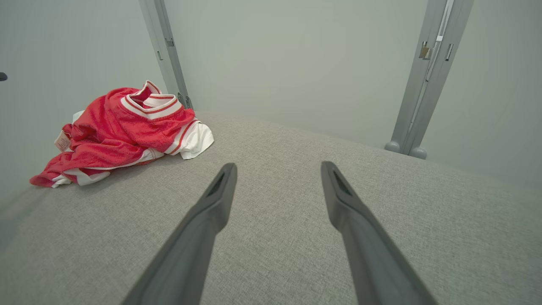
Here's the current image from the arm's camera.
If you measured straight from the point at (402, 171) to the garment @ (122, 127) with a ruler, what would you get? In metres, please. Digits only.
0.42
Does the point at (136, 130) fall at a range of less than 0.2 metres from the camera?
No
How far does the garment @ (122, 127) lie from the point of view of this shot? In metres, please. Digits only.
0.32
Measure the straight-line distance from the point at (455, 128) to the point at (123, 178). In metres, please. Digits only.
0.71
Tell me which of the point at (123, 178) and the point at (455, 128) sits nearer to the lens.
point at (123, 178)
